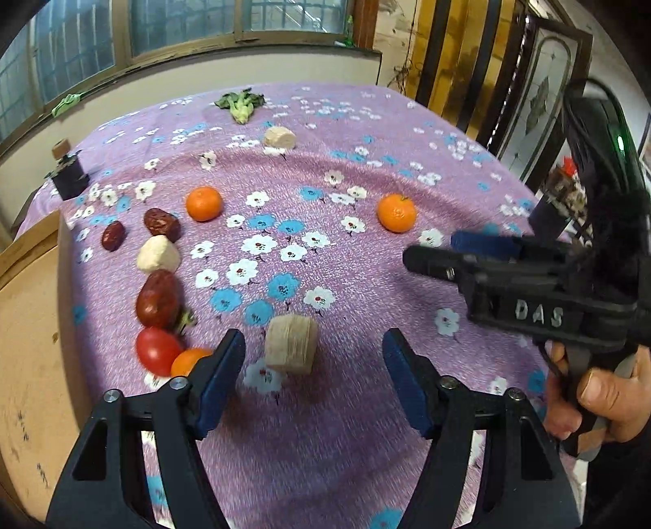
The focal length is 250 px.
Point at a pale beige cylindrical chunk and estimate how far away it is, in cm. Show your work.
Position in the image: (291, 344)
Edge pixels: (264, 340), (316, 350)
Size in pixels = √((316 − 264)² + (350 − 340)²) = 53 px
Actual size ≈ 2.9 cm
Depth = focal length × actual size ÷ size in pixels = 250 × 2.9 ÷ 53 = 13.7 cm
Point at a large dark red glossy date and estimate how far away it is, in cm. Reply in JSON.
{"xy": [157, 299], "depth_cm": 13.5}
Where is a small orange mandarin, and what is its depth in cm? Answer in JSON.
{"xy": [188, 360], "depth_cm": 11.1}
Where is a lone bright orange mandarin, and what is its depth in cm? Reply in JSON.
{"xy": [396, 213], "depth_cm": 20.4}
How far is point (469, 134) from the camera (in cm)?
121.9
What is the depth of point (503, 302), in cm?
7.4
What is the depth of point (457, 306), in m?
0.174
